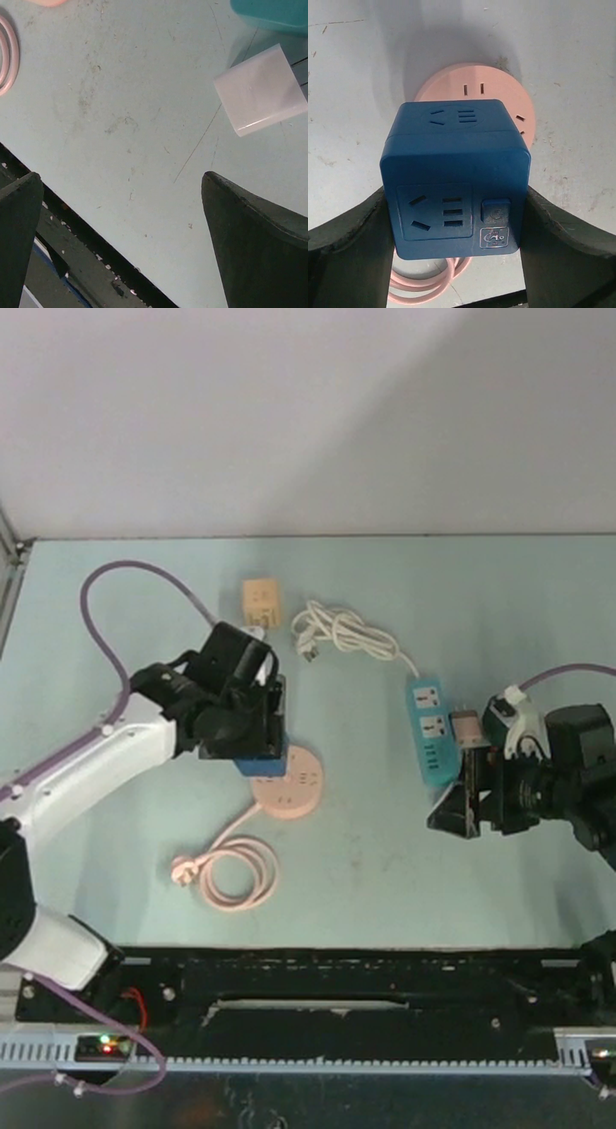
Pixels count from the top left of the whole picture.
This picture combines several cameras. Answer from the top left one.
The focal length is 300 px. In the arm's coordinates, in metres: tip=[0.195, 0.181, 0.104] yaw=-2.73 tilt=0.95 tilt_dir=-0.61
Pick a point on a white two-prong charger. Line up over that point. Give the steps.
White two-prong charger: at (261, 91)
Going straight down, the gripper lands at: (198, 150)
Error right in the picture ≈ 0.048 m
Error up in the picture ≈ 0.042 m
Picture right, in the arm's axes = (cos(yaw), sin(yaw)) = (cos(-2.73), sin(-2.73)) = (-0.916, -0.400)
Picture up, in the arm's axes = (-sin(yaw), cos(yaw)) = (0.400, -0.916)
Move = error right * picture right + error up * picture up = 0.048 * (-0.916, -0.400) + 0.042 * (0.400, -0.916) = (-0.027, -0.058) m
Goal = tip + move = (0.195, 0.181) + (-0.027, -0.058) = (0.168, 0.123) m
Length of the move = sqrt((-0.027)^2 + (-0.058)^2) = 0.064 m
Lined up before the move (within 0.02 m)? 0.064 >= 0.02, so no
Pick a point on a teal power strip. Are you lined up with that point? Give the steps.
Teal power strip: at (285, 1)
Going straight down, the gripper lands at: (198, 150)
Error right in the picture ≈ 0.059 m
Error up in the picture ≈ 0.089 m
Picture right, in the arm's axes = (cos(yaw), sin(yaw)) = (cos(-2.73), sin(-2.73)) = (-0.916, -0.400)
Picture up, in the arm's axes = (-sin(yaw), cos(yaw)) = (0.400, -0.916)
Move = error right * picture right + error up * picture up = 0.059 * (-0.916, -0.400) + 0.089 * (0.400, -0.916) = (-0.018, -0.105) m
Goal = tip + move = (0.195, 0.181) + (-0.018, -0.105) = (0.177, 0.076) m
Length of the move = sqrt((-0.018)^2 + (-0.105)^2) = 0.107 m
Lined up (within 0.02 m)? 0.107 >= 0.02, so no
